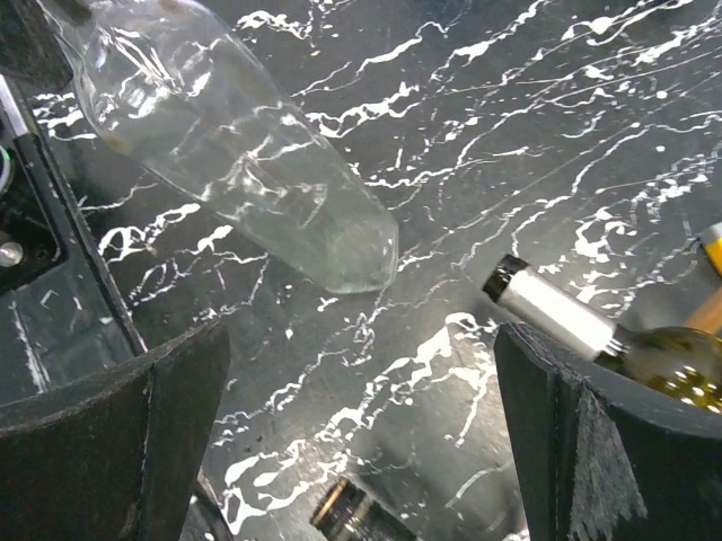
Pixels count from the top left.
depth of the spot at pixel (3, 149) About 41.0 cm.
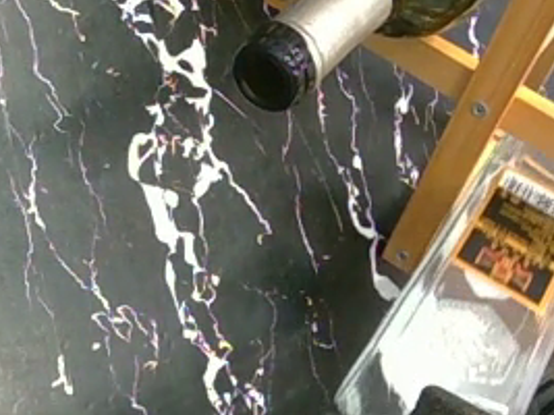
depth of the spot at pixel (326, 202) About 46.7 cm.
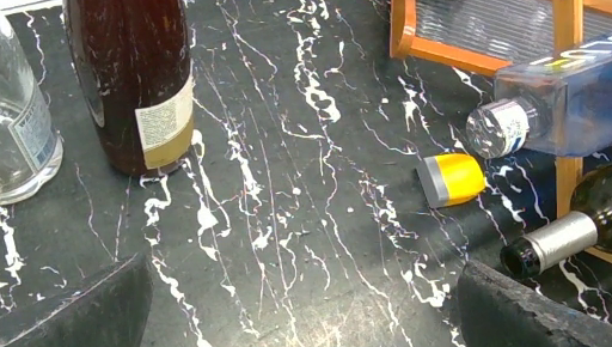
depth of the spot at pixel (170, 139) About 38.2 cm.
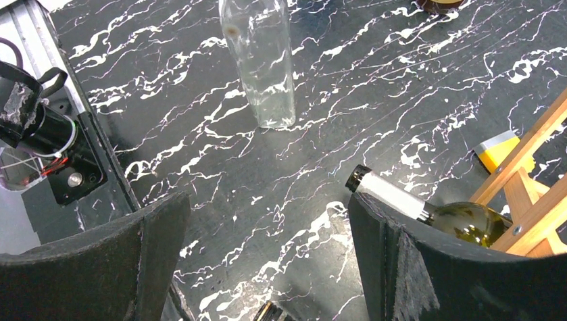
depth of the spot at pixel (351, 286) About 32.1 cm.
